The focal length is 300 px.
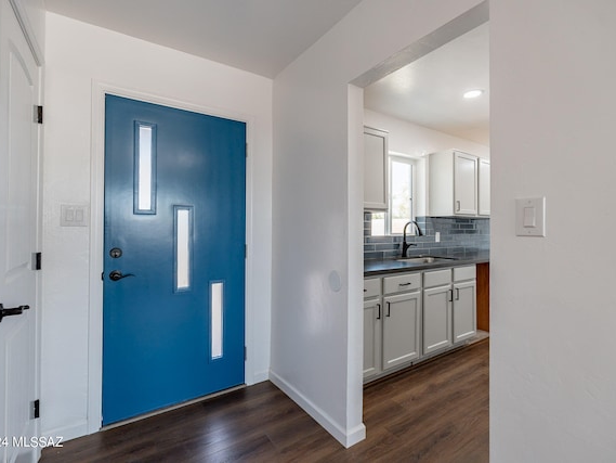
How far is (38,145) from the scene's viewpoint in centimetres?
166

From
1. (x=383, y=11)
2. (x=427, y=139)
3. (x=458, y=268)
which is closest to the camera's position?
(x=383, y=11)

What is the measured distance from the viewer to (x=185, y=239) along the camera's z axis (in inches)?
86.3

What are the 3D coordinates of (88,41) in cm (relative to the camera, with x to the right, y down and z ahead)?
(-136, -117, 190)

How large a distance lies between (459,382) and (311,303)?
4.80 feet

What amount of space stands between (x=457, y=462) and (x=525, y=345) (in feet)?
3.37

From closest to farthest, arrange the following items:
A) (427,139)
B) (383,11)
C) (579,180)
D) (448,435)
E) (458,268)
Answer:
1. (579,180)
2. (383,11)
3. (448,435)
4. (458,268)
5. (427,139)

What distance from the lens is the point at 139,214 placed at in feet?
6.66

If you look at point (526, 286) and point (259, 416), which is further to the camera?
point (259, 416)

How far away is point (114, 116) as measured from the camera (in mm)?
1963

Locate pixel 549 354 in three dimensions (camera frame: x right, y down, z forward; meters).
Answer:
(0.77, 0.39, 0.94)

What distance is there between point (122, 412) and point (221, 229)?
52.6 inches

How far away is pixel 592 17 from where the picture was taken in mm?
853

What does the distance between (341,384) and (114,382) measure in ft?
4.71

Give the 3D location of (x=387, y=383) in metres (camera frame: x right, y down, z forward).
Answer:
(0.65, 1.24, 2.45)

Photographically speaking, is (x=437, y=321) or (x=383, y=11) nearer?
(x=383, y=11)

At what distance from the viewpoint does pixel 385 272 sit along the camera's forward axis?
2348 millimetres

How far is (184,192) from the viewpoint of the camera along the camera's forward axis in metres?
2.18

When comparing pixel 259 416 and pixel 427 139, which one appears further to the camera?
pixel 427 139

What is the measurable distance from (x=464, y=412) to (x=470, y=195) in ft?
8.17

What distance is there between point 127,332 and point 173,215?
2.68 ft

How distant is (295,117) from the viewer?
227cm

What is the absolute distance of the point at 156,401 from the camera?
2.07m
